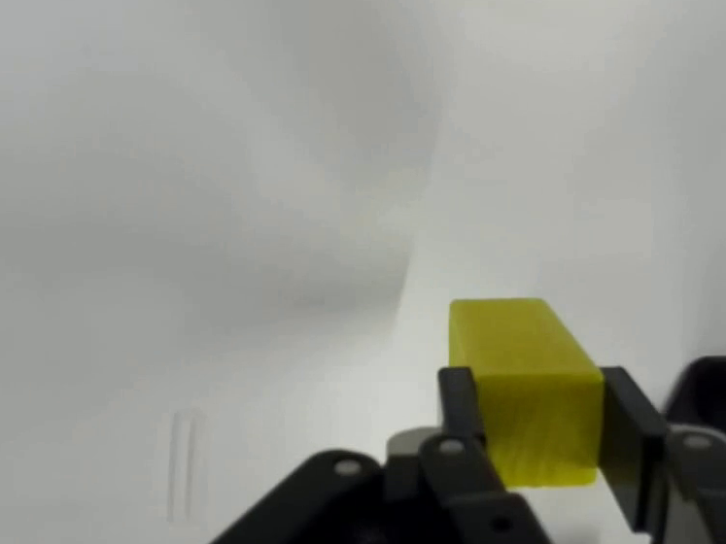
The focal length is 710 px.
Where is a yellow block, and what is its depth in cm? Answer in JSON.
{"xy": [512, 342], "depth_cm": 17.0}
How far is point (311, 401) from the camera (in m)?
0.262
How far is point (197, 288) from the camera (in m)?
0.219
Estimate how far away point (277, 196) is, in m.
0.211
